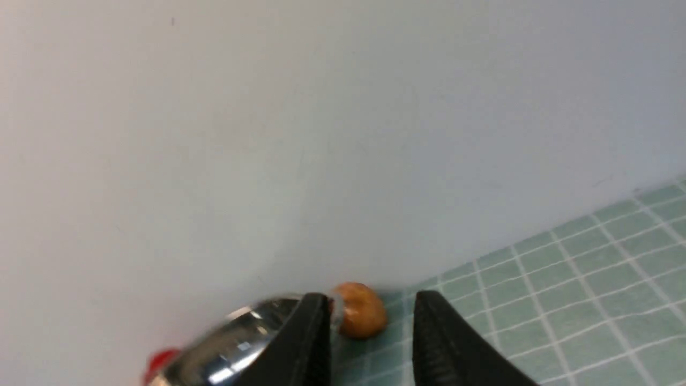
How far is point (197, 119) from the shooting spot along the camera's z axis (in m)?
0.582

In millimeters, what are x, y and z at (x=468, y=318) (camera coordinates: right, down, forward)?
(120, 122, 510)

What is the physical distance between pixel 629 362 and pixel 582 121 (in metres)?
0.278

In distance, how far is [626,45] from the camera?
50.5 cm

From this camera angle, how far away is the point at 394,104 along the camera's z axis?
21.78 inches

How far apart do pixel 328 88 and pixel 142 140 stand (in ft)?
0.787

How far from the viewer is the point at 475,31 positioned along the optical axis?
0.517m

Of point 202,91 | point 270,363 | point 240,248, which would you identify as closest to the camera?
point 270,363

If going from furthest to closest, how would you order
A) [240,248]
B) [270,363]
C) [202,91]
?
[240,248] > [202,91] > [270,363]

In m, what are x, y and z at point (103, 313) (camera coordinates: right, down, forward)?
(-0.355, 0.159, 0.693)

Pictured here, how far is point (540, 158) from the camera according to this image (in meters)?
0.559

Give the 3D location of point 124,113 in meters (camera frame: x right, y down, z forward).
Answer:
(-0.276, -0.106, 0.587)

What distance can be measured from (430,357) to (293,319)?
2.9cm

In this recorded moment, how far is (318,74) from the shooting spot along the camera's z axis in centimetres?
55.0

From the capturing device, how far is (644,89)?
51.9cm

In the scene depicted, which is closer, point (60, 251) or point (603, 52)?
point (603, 52)

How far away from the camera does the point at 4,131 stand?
23.91 inches

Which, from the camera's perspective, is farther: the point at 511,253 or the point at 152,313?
the point at 152,313

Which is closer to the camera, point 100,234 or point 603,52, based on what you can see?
point 603,52

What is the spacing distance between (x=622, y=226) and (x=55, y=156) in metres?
0.670

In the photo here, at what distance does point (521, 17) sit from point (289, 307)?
0.415 meters

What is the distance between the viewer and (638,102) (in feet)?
1.722

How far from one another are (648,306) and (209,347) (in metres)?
0.496
